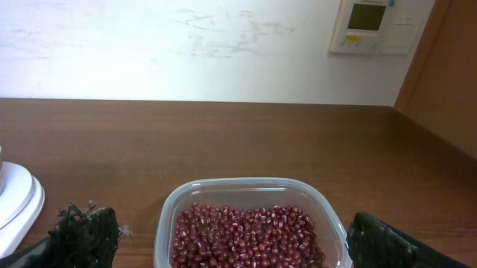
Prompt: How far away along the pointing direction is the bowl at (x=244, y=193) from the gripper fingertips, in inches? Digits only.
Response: 5

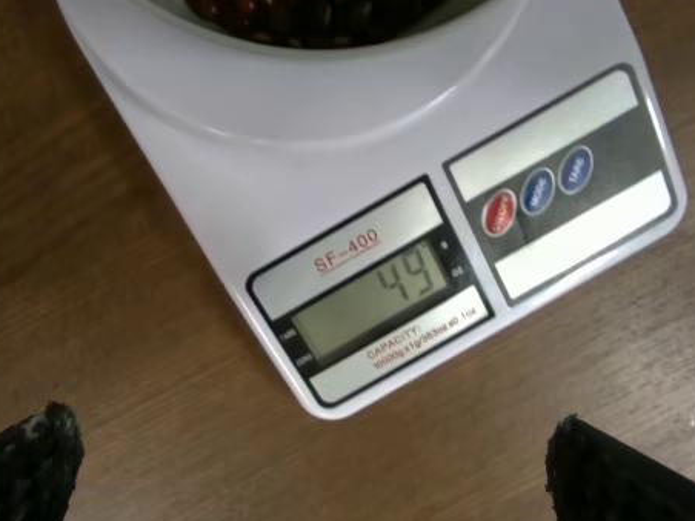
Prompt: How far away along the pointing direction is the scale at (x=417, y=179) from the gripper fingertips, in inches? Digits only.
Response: 3

